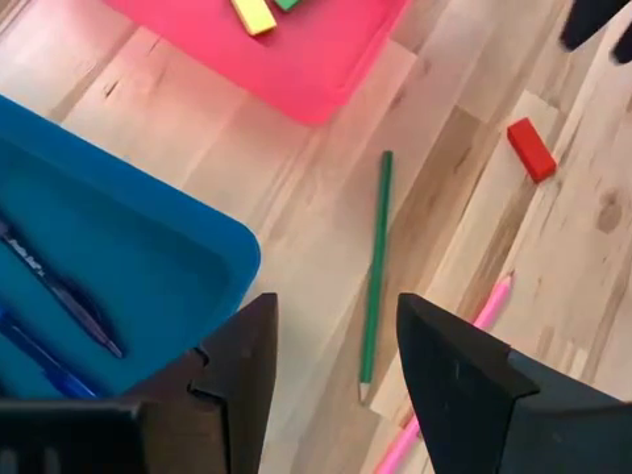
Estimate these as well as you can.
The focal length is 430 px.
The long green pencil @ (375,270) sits 0.295 m from the camera.
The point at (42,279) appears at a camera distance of 0.246 m.
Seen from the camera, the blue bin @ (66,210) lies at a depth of 0.261 m.
